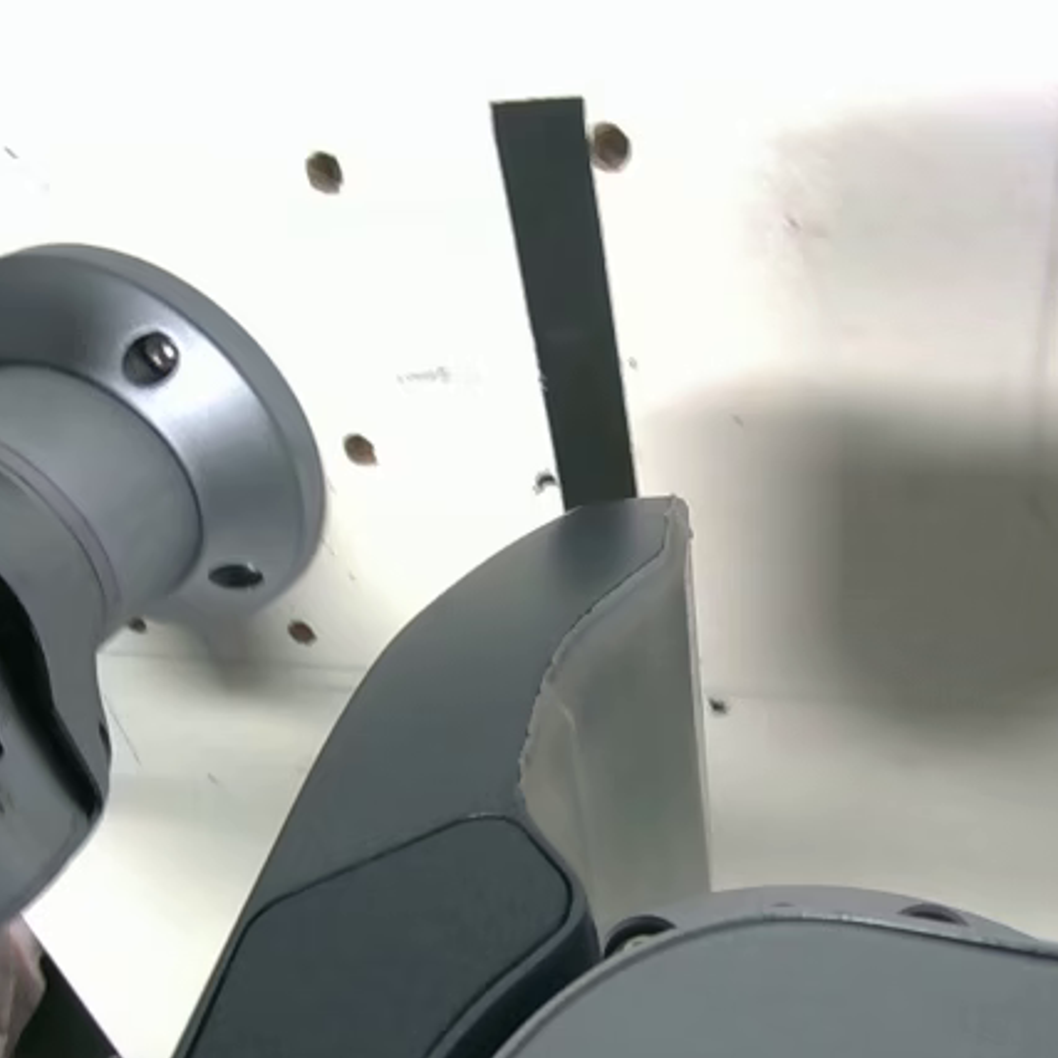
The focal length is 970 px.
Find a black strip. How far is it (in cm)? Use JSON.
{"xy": [568, 301], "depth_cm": 21.5}
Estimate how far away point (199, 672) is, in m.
0.307
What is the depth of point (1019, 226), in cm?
18.8
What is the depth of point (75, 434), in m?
0.213
